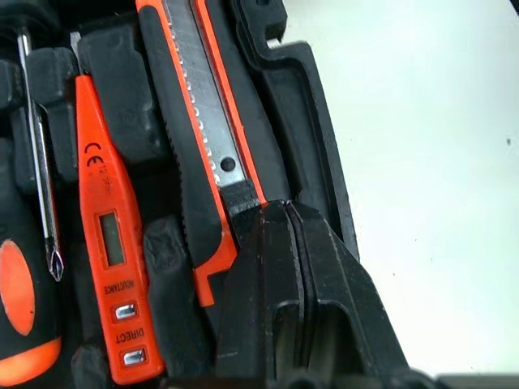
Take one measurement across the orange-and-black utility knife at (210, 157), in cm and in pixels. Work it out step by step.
Real span ≈ 2.2 cm
Opposite edges: (179, 164), (248, 149)
Apparent span = √((248 − 179)² + (164 − 149)²) = 71 px
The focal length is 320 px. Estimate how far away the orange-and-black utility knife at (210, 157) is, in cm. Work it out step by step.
Depth = focal length × real span / apparent span = 320 × 2.2 / 71 = 9.9 cm
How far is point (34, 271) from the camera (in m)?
0.097
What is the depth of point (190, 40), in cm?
10.3
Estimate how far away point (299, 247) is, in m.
0.072
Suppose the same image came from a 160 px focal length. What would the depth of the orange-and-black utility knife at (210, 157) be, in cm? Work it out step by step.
Depth = focal length × real span / apparent span = 160 × 2.2 / 71 = 5.0 cm
